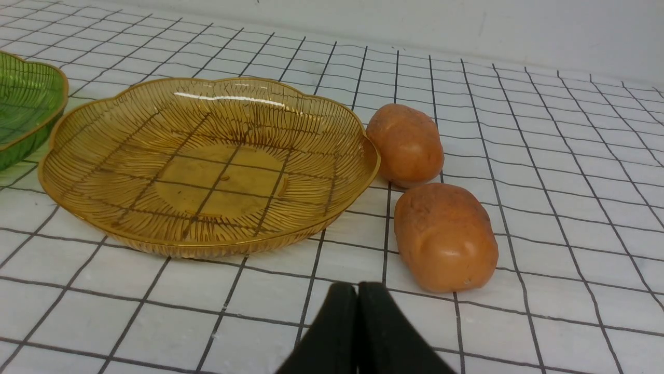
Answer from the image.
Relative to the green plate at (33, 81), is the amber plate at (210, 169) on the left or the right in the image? Right.
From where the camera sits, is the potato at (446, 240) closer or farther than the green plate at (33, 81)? Closer.
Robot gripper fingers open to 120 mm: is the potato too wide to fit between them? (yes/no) No.
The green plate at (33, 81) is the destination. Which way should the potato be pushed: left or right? Left.
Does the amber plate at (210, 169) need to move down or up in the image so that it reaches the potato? Down.
